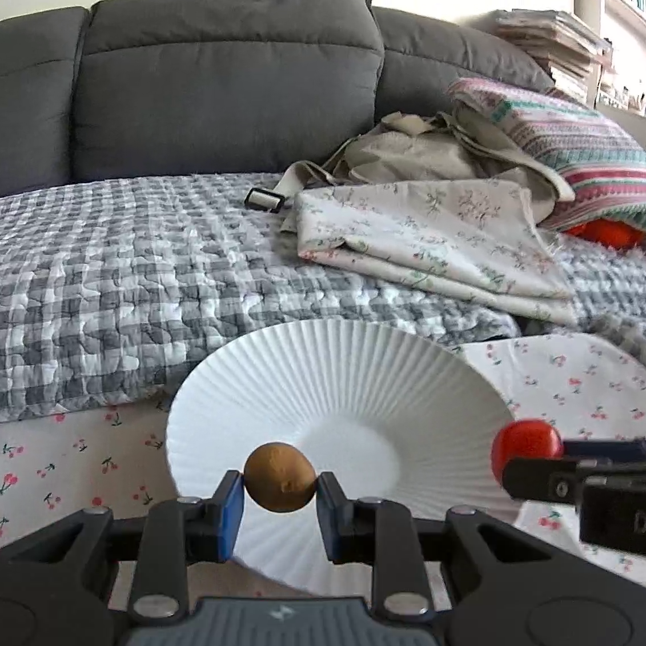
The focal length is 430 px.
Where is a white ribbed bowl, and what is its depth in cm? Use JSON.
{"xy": [386, 410], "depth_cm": 29.0}
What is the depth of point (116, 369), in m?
0.290
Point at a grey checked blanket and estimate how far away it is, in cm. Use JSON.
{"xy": [91, 295], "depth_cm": 30.7}
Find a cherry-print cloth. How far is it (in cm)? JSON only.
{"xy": [5, 490], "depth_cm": 23.4}
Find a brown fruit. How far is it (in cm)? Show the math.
Location: (281, 477)
Endpoints: (252, 451), (305, 504)
Span in pixels = √((305 − 252)² + (504 − 451)²) = 75 px
True span ≈ 2.6 cm
Distance from the camera = focal length × true span / span in pixels = 430 × 2.6 / 75 = 14.9 cm
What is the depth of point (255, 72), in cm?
61.3
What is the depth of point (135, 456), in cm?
26.3
